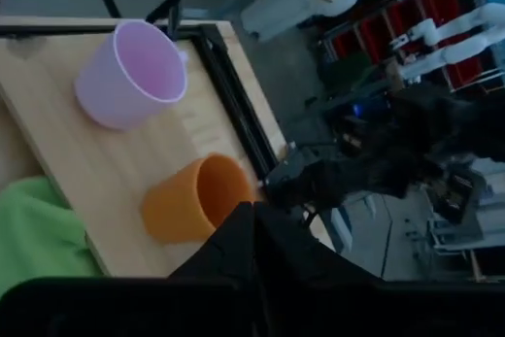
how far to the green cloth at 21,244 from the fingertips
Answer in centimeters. Estimated at 23.5 centimeters.
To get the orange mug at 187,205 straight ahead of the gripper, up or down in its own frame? It's down in the gripper's frame.
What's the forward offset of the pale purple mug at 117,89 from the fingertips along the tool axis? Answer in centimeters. Around 19.6 centimeters to go.
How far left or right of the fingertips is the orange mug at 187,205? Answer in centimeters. 4.6 centimeters to the left or so.
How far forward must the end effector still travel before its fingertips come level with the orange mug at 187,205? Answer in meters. Roughly 0.166 meters.
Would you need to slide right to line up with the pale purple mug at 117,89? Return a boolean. False
